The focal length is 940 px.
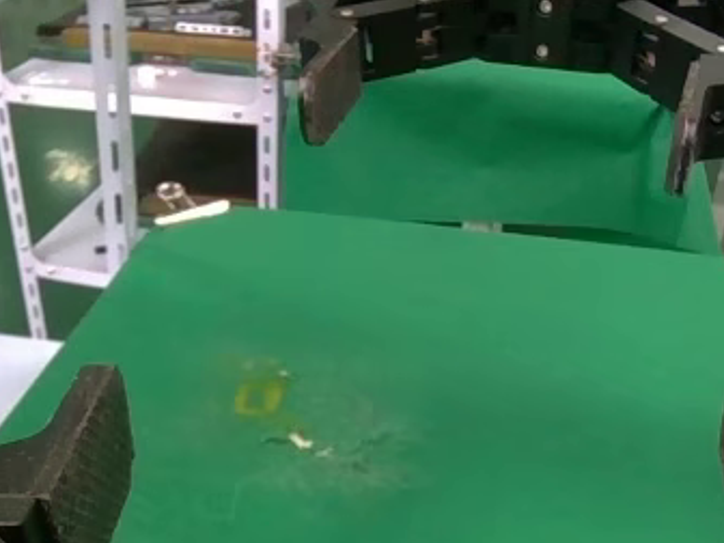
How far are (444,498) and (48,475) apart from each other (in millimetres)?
460

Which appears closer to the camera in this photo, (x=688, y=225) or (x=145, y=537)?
(x=145, y=537)

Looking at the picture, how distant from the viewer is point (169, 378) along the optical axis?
64.3 cm

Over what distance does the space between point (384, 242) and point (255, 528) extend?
0.356m

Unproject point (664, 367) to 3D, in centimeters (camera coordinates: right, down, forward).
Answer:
(22.3, 7.1, 69.0)

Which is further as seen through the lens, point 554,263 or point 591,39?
point 554,263

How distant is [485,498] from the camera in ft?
1.836

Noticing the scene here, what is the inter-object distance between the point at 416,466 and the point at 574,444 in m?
0.109

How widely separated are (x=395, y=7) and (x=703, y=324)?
0.523 m

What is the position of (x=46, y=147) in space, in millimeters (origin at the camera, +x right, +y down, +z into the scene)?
(-926, -361, 2768)

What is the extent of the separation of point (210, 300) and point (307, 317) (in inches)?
3.11

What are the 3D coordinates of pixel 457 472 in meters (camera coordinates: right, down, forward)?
(0.059, 0.126, 0.578)

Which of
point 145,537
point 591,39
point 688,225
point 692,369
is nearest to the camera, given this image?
point 591,39

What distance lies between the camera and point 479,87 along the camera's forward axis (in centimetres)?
132.1

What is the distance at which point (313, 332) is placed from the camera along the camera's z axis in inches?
27.60

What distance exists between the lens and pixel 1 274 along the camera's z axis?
2164 mm

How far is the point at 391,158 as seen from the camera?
4.592 ft

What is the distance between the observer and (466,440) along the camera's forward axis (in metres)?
0.605

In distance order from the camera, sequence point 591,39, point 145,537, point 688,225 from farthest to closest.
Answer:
point 688,225 > point 145,537 > point 591,39

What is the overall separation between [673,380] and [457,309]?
6.72 inches

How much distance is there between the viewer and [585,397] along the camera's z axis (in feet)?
2.142

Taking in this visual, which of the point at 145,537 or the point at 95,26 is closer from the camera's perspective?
the point at 145,537

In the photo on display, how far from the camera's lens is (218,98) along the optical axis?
1.396m
